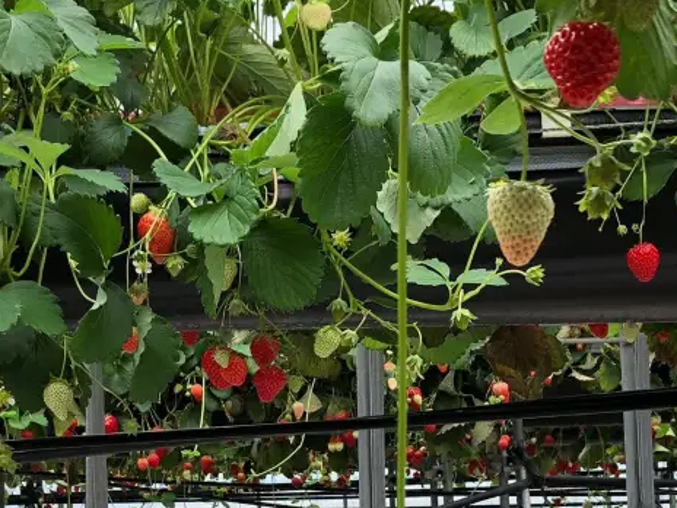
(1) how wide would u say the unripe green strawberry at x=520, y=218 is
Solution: Probably around 0.034 meters.
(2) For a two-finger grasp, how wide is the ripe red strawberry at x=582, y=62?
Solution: Looks like 0.035 meters.
